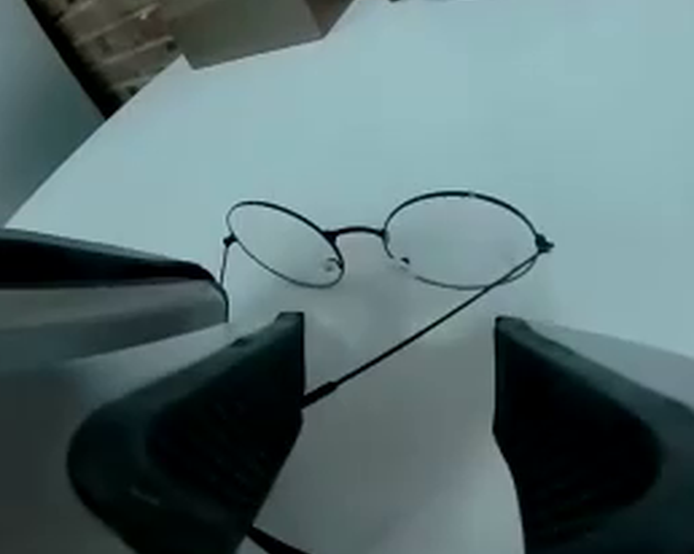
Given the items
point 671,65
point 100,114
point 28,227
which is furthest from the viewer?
point 100,114

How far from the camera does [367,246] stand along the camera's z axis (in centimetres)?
19.5

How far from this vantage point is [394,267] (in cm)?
18.2

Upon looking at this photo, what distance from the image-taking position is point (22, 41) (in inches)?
21.00

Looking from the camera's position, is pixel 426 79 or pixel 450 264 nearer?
pixel 450 264

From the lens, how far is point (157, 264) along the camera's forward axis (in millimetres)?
146

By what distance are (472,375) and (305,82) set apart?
27.5cm

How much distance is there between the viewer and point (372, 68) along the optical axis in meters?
0.289

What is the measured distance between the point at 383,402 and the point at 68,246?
12.4cm

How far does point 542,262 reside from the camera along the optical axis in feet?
0.502

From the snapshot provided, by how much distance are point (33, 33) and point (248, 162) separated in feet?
2.117

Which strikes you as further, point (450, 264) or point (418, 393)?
point (450, 264)

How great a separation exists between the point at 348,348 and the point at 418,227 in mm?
62

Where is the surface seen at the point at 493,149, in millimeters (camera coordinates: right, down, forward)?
(75, -62, 193)

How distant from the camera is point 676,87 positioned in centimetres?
15.8

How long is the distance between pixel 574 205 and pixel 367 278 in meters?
0.095

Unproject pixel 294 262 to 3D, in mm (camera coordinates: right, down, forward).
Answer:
(-26, -7, 207)

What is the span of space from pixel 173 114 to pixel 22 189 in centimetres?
44.1

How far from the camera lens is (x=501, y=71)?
8.82 inches

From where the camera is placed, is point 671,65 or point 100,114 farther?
point 100,114

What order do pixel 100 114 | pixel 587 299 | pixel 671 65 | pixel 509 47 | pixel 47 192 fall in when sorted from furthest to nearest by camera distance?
pixel 100 114 → pixel 47 192 → pixel 509 47 → pixel 671 65 → pixel 587 299

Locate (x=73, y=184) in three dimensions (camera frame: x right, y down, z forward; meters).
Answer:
(-0.287, -0.077, 0.386)

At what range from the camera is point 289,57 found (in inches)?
14.35
